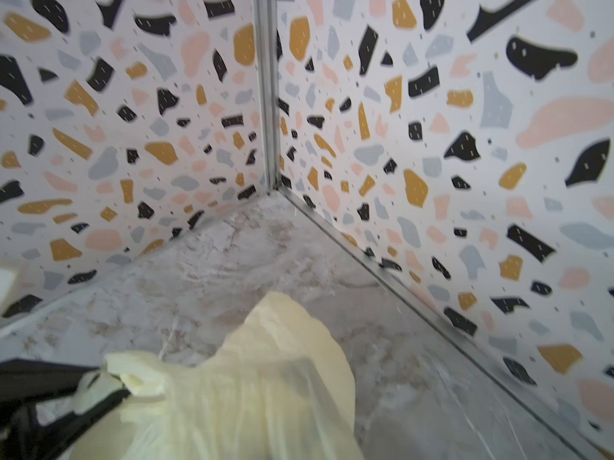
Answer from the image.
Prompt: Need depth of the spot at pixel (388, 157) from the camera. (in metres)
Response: 0.436

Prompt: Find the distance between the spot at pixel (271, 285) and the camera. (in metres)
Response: 0.500

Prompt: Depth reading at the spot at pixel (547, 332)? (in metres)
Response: 0.372

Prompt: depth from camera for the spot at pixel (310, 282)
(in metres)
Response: 0.511

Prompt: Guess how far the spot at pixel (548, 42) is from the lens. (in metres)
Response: 0.254

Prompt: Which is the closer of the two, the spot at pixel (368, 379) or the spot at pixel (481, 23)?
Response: spot at pixel (481, 23)

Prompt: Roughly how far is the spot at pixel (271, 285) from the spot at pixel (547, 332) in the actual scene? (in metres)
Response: 0.427

